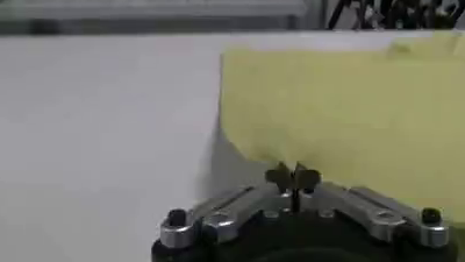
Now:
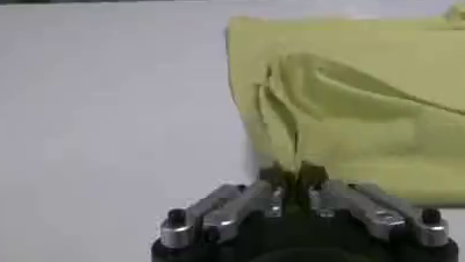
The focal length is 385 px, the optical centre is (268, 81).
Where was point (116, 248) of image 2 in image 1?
[145, 191]
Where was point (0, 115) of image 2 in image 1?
[56, 117]
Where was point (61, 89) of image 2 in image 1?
[95, 100]
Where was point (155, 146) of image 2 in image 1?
[165, 137]
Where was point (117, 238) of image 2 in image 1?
[145, 186]
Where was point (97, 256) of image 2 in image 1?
[134, 195]
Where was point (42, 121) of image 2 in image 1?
[86, 121]
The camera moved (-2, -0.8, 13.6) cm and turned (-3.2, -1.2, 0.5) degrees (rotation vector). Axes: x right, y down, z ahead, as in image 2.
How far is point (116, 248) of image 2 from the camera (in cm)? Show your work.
Match in image 1: (145, 191)
Lens distortion: small
Corrected for the turn = (145, 191) rotated by (3.2, 1.2, -0.5) degrees = (156, 168)
Disparity in y = 168 - 248 = -80 px
Pixels from centre = 168 - 81 = 87 px
Depth = (focal length * move down - pixels from centre * move ahead) / disparity = (385 * (-0.8) - 87 * 13.6) / (-80) = (-308 - 1183.2) / (-80) = -1491.2 / (-80) = 18.6 cm
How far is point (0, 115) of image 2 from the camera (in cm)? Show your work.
Match in image 1: (56, 117)
Lens distortion: small
Corrected for the turn = (56, 117) rotated by (3.2, 1.2, -0.5) degrees = (67, 97)
Disparity in x = 67 - 0 = 67 px
Pixels from centre = 67 - 268 = -201 px
Depth = (focal length * move right - pixels from centre * move ahead) / disparity = (385 * (-2) - (-201) * 13.6) / 67 = (-770 - (-2733.6)) / 67 = 1963.6 / 67 = 29.3 cm
